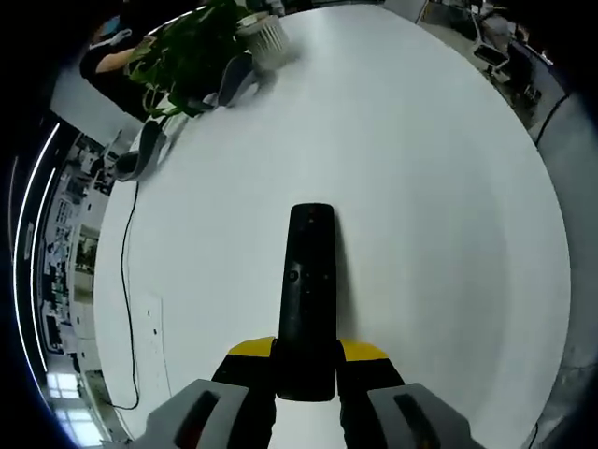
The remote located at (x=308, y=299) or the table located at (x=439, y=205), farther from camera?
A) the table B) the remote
A) the table

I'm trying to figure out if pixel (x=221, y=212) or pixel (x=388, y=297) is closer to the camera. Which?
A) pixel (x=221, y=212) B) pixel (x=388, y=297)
B) pixel (x=388, y=297)

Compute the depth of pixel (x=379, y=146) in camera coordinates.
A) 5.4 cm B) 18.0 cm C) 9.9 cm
B) 18.0 cm

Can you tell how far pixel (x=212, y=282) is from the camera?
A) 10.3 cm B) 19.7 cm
B) 19.7 cm

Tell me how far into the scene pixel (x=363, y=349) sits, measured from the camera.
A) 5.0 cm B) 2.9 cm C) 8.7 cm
C) 8.7 cm

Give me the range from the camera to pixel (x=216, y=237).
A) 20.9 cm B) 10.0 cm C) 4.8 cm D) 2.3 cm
A) 20.9 cm

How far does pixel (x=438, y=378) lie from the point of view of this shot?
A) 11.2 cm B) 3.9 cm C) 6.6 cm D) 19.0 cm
A) 11.2 cm

